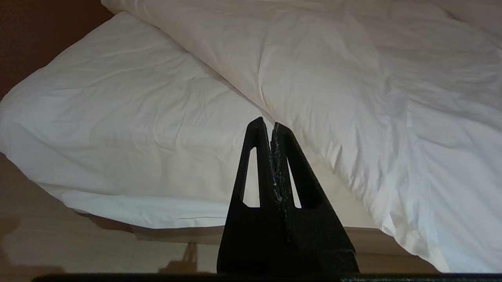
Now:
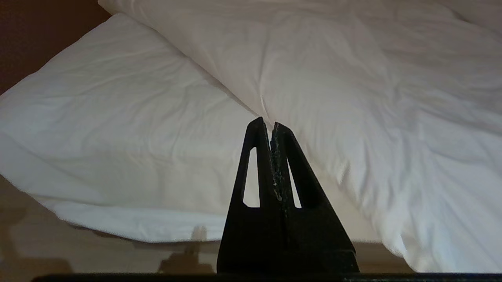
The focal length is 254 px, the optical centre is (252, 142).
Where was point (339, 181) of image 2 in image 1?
[332, 164]
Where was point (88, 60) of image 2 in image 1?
[95, 56]
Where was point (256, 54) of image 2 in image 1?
[255, 48]
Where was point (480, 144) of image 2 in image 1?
[464, 131]
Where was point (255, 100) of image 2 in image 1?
[253, 90]
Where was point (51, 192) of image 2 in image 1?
[59, 180]
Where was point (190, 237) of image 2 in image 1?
[192, 224]
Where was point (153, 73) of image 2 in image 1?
[157, 67]
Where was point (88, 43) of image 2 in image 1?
[94, 40]
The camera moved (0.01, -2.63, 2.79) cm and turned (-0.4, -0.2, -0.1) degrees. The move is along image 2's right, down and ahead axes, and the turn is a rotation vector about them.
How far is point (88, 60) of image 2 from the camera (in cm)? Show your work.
Match in image 1: (95, 56)
Lens distortion: small
With the camera's turn undone = (95, 56) rotated by (0.4, 0.2, 0.1) degrees = (96, 54)
Disparity in x = 96 − 88 = 8 px, too small to triangulate
Estimated depth ≈ 59.7 cm
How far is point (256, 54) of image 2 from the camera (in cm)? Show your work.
Match in image 1: (255, 48)
Lens distortion: small
With the camera's turn undone = (255, 48) rotated by (0.4, 0.2, 0.1) degrees = (256, 46)
Disparity in y = 46 − 54 = -8 px, too small to triangulate
Estimated depth ≈ 48.2 cm
